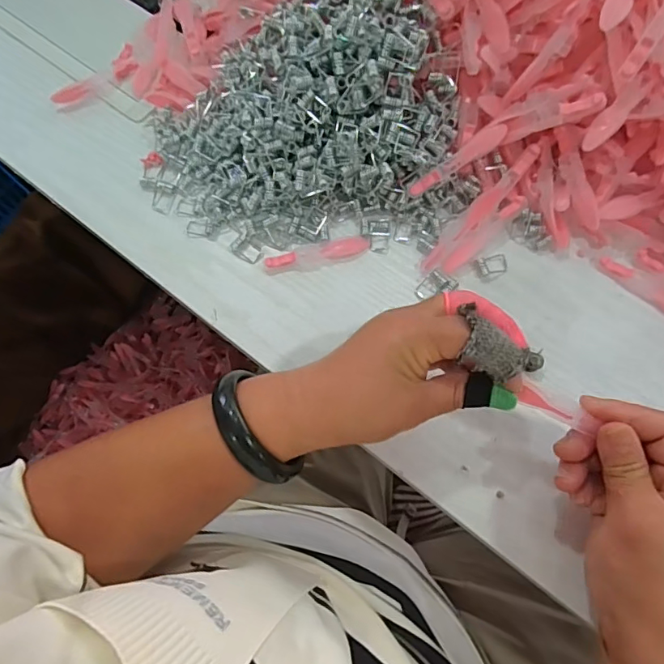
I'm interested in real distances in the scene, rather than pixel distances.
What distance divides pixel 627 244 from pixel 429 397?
0.704 feet

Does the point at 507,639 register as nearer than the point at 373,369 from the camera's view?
No

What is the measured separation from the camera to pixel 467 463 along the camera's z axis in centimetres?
31.6

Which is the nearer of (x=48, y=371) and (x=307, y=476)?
(x=307, y=476)

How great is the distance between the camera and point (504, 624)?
406mm

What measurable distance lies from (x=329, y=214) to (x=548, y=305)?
173mm

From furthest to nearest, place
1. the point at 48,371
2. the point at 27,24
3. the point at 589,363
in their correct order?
the point at 48,371, the point at 27,24, the point at 589,363

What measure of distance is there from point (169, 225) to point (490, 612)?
41.3cm

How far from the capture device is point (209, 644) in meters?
0.20

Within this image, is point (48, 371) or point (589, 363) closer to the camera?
point (589, 363)

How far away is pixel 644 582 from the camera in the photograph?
0.23 m

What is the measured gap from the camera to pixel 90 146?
0.41 m

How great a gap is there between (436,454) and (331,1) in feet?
1.08

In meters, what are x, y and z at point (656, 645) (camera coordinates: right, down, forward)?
(0.151, 0.146, 0.226)

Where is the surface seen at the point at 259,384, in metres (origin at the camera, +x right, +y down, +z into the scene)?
(-0.042, 0.031, 0.284)

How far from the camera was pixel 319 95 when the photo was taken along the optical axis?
0.35 m

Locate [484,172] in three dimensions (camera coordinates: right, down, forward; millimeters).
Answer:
(114, -120, 364)

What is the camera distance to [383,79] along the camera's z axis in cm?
34.5

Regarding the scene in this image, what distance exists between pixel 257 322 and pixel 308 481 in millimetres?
181

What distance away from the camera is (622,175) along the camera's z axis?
335 millimetres

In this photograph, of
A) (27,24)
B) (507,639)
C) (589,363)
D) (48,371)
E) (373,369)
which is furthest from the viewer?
(48,371)

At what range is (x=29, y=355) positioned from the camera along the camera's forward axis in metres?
0.96

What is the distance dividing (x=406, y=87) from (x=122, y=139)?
0.781 ft
